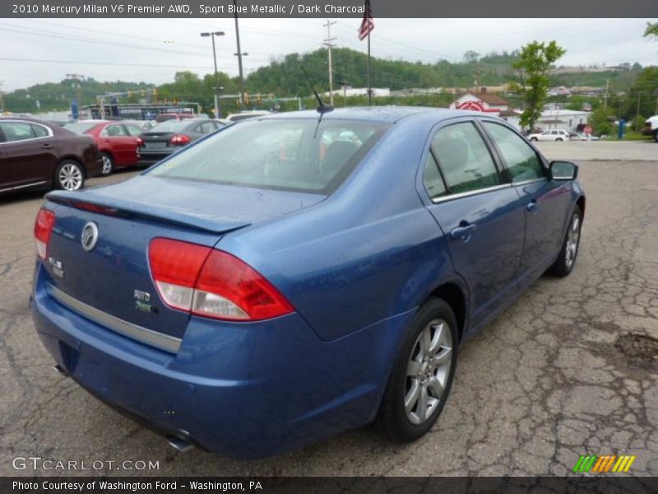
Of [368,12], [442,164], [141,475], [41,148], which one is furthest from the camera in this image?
[368,12]

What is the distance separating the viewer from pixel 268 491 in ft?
7.22

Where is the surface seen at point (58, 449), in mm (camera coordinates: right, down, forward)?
(-1297, 969, 2455)

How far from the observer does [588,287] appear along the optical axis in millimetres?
4598

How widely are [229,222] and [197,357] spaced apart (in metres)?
0.48

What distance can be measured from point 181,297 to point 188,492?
3.21 feet

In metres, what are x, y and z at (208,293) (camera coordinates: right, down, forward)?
(-0.41, 0.16, 1.73)

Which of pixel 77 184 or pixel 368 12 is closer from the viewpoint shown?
pixel 77 184

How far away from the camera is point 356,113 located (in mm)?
3023

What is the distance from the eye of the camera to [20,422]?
8.71 ft

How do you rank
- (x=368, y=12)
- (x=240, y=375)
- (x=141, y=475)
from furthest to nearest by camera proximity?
(x=368, y=12)
(x=141, y=475)
(x=240, y=375)

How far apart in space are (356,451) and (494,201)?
1629 millimetres

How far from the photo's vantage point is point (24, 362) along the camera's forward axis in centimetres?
325

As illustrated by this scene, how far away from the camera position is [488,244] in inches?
114

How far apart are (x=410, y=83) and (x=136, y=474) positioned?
79505mm

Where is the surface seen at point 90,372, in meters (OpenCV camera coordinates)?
(-0.97, 0.51, 2.09)

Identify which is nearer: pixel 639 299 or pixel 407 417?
pixel 407 417

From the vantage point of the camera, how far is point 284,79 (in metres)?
38.2

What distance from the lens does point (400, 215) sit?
2281mm

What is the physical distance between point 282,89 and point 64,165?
3344cm

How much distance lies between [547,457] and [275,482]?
4.17 feet

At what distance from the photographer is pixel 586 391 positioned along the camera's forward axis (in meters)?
2.95

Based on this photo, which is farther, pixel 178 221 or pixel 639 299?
pixel 639 299
